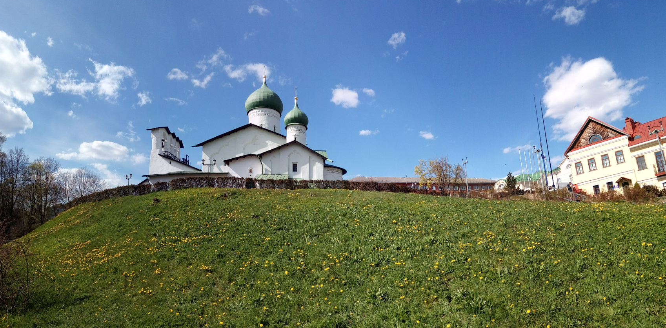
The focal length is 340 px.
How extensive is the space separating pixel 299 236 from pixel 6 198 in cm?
3894

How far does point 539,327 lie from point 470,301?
111 centimetres

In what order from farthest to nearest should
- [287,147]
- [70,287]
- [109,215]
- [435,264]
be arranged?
[287,147], [109,215], [70,287], [435,264]

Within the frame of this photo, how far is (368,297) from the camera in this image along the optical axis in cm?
712

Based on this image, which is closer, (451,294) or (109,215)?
(451,294)

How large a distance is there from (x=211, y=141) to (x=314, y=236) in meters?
28.5

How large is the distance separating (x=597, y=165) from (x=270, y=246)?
33914 mm

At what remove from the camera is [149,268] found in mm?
10588

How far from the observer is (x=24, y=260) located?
1369 cm

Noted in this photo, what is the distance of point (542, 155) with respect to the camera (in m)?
38.2

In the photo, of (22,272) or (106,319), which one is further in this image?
(22,272)

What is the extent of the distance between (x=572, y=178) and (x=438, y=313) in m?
38.6

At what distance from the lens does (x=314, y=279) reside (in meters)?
8.38

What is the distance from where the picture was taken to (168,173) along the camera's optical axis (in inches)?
1348

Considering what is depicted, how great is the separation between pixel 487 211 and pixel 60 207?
1520 inches

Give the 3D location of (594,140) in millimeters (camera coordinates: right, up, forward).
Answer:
(24418, 2146, 32861)

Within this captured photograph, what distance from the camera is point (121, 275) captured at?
10254 millimetres

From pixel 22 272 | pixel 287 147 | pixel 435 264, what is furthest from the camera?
pixel 287 147

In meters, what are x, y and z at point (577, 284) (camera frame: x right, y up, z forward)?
(4.73, -2.34, 6.77)

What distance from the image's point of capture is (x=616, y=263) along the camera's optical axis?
7.38 metres

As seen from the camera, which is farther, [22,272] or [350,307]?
[22,272]

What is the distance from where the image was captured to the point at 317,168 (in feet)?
109

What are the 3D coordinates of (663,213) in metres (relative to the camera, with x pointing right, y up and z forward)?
(9.86, -1.48, 10.53)
